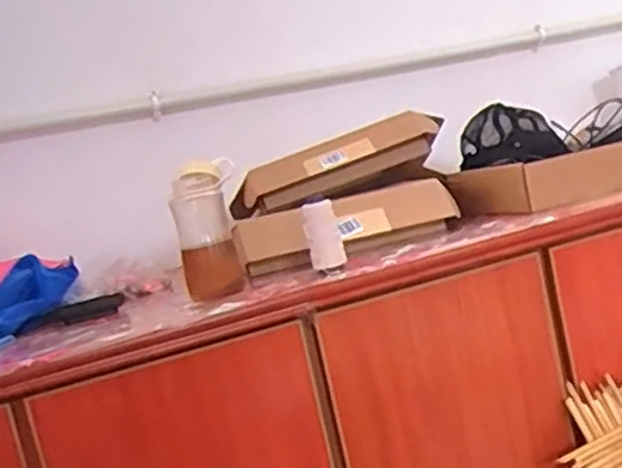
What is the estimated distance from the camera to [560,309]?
1.114 metres

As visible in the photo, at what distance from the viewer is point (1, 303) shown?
120.9cm

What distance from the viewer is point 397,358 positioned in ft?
3.449

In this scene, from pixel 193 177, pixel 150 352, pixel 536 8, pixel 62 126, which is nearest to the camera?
pixel 150 352

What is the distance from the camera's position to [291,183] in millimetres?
1437

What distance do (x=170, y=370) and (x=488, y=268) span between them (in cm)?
47.8

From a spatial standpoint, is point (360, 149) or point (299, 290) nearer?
point (299, 290)

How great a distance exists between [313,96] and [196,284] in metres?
0.857

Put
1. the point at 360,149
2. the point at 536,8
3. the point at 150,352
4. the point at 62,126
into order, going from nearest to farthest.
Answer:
the point at 150,352 → the point at 360,149 → the point at 62,126 → the point at 536,8

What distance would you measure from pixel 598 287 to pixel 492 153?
0.395 metres

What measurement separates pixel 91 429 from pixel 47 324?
0.887 ft

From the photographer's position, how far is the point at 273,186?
4.707 feet

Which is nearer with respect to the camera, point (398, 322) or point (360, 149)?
point (398, 322)

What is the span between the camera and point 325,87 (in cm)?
179.6

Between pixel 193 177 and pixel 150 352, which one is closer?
pixel 150 352

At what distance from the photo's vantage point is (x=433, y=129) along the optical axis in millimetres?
1461

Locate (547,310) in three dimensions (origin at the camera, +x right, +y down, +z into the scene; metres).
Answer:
(0.360, 0.117, 1.106)

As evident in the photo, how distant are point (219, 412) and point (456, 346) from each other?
35.2 cm

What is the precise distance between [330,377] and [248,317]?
15.3 centimetres

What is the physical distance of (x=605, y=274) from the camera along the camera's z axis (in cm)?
113.0

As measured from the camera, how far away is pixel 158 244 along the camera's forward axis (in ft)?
5.832

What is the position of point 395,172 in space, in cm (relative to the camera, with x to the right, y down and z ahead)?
(17.0, -12.3, 147.2)

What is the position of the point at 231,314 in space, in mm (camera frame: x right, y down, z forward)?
(-107, 108, 986)
